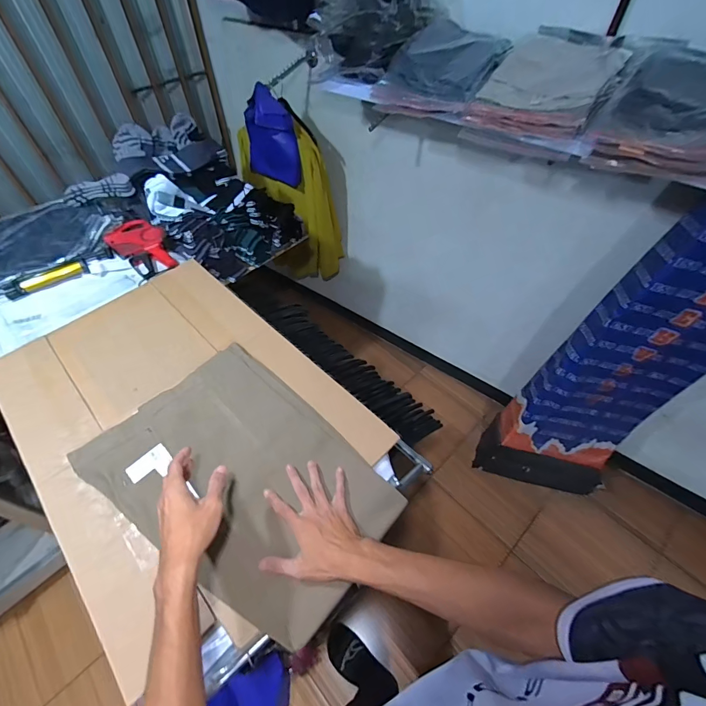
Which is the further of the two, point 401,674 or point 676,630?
point 401,674

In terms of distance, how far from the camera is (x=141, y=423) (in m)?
0.68

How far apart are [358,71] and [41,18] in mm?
1327

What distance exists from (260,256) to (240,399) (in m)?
0.63

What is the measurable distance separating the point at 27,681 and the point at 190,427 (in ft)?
4.38

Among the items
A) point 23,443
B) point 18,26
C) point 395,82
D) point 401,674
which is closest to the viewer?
point 23,443

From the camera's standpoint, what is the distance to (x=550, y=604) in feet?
1.31

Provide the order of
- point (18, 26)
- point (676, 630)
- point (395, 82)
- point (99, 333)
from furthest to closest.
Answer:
point (18, 26), point (395, 82), point (99, 333), point (676, 630)

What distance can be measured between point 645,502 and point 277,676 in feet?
4.97

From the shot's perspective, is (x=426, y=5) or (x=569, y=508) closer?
(x=426, y=5)

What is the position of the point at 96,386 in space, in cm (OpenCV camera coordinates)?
(-52.2, 6.9, 74.7)

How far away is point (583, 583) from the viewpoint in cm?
139.8

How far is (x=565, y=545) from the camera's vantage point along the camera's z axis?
57.29 inches

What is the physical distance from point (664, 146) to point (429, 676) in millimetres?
1089

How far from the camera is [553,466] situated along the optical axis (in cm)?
150.6

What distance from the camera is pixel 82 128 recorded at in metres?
1.70

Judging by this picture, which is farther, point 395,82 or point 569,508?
point 569,508

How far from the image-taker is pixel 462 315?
1.74m

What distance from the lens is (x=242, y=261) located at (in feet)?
3.75

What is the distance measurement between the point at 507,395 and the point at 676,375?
0.63 metres

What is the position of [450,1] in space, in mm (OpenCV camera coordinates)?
(304, -1091, 1140)

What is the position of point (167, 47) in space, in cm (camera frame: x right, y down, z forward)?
(-86.9, -143.1, 171.7)

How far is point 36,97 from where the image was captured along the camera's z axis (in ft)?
5.07
